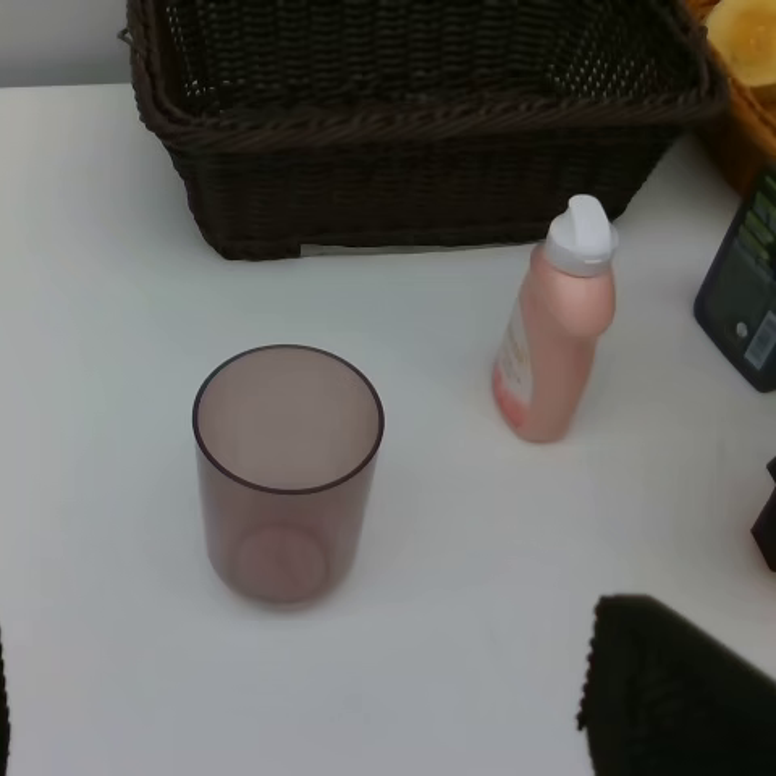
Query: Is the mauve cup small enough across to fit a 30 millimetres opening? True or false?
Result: false
